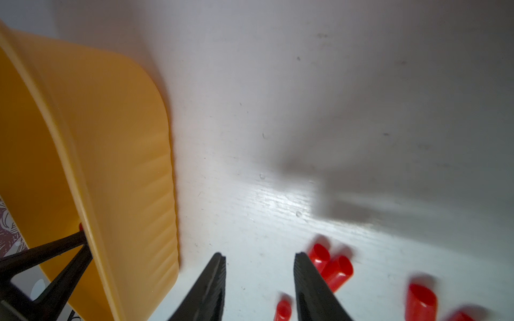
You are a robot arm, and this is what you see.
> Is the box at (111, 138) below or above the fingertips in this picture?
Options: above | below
above
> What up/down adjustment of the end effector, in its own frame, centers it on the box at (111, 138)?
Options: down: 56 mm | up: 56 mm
up: 56 mm
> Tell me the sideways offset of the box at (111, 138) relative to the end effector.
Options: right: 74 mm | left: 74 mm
left: 74 mm
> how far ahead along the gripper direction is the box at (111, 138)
23 mm.
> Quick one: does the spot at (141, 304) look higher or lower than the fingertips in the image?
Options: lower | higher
lower
